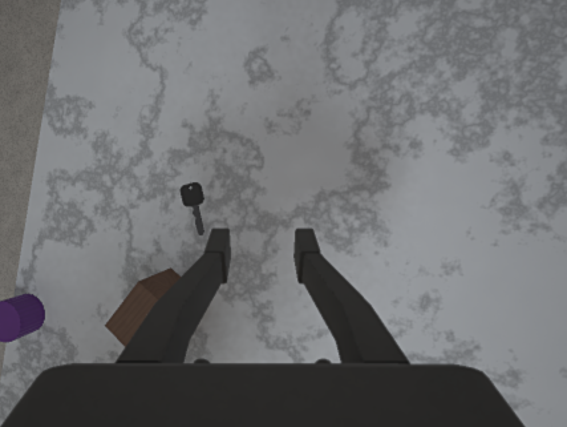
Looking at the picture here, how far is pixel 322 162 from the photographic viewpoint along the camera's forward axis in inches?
10.09

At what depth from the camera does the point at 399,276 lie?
0.251 metres

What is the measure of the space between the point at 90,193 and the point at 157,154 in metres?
0.086

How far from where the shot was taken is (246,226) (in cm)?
26.7

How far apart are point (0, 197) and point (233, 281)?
142.1 centimetres

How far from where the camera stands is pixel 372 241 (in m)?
0.253

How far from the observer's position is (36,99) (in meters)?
1.080

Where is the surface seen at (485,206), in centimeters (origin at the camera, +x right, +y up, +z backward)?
(15.7, 0.5, -24.1)

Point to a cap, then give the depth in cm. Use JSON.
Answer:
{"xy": [16, 317], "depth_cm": 27.4}

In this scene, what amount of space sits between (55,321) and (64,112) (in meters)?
0.226

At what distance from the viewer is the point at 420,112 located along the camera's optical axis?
24.5cm

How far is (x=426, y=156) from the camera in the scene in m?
0.245

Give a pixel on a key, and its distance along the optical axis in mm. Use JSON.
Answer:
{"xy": [194, 201], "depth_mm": 270}

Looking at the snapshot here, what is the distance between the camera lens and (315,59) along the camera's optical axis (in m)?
0.254

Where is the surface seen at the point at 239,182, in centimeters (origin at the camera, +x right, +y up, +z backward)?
(-4.2, 2.8, -26.7)
